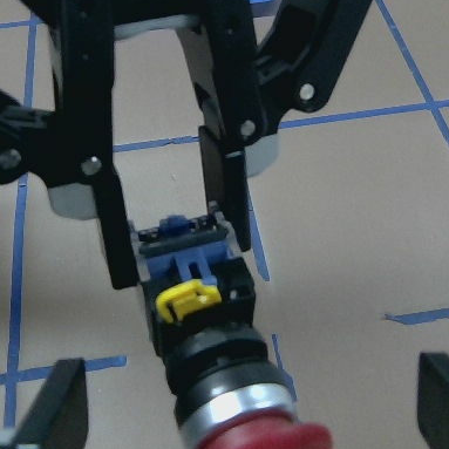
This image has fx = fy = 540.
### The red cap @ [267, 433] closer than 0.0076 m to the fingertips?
no

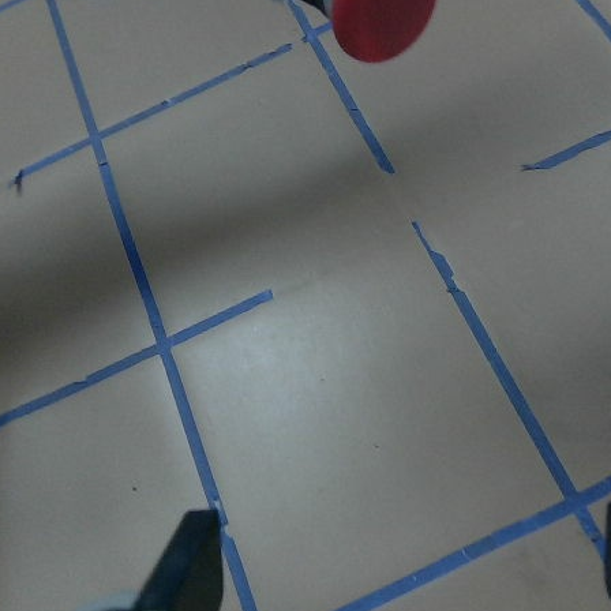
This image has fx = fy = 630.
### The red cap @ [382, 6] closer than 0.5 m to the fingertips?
yes

